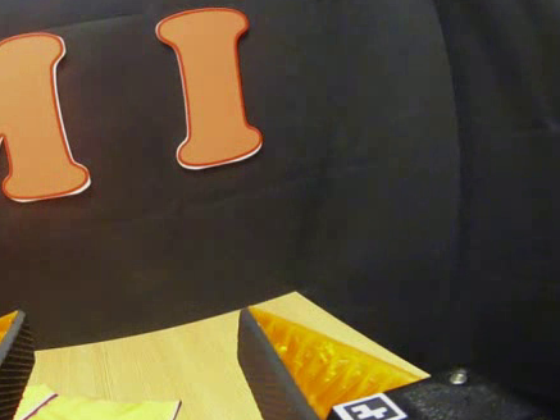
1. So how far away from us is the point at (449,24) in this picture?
77.6 cm.
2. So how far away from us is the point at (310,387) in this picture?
10.7 cm.
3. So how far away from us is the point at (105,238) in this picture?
69.0 cm.
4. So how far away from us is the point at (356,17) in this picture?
77.3 cm.
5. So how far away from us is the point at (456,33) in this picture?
77.3 cm.
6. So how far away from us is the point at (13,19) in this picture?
48.3 cm.
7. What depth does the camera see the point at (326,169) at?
86.1 cm.
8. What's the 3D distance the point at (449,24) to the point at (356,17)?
22.3 cm.
